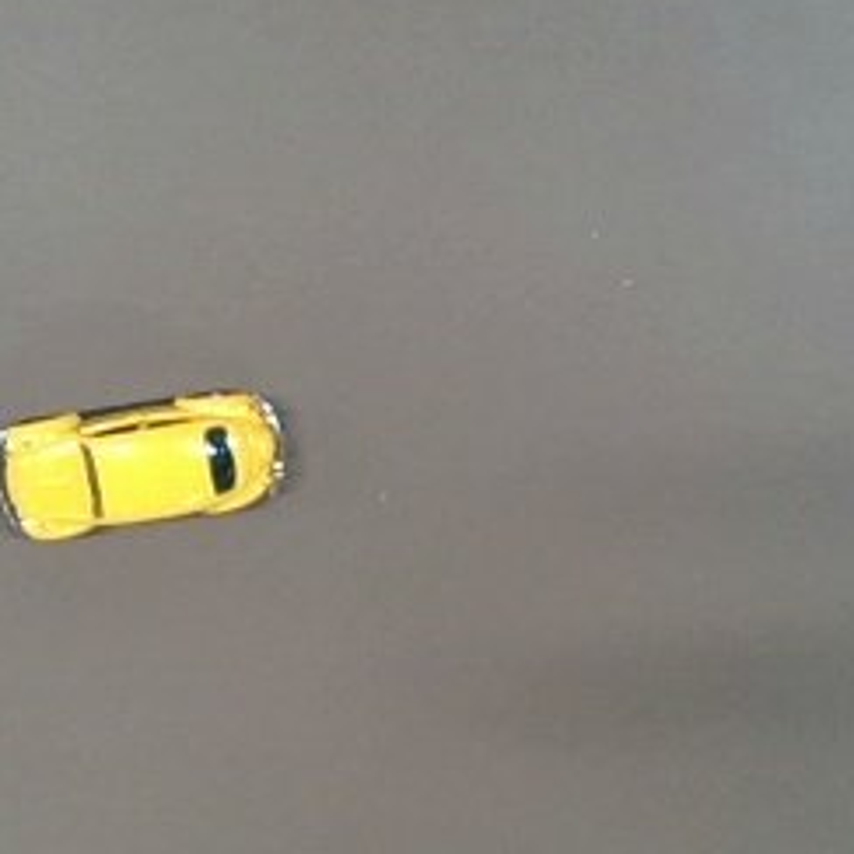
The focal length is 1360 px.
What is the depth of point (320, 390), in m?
0.54
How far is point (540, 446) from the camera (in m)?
0.54
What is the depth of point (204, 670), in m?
0.56
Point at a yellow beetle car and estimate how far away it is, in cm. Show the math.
Pixel: (204, 453)
Opposite edges: (130, 406), (148, 520)
Apparent span = √((148 − 130)² + (520 − 406)²) = 115 px
True span ≈ 4.4 cm
Distance from the camera = focal length × true span / apparent span = 1360 × 4.4 / 115 = 52.0 cm
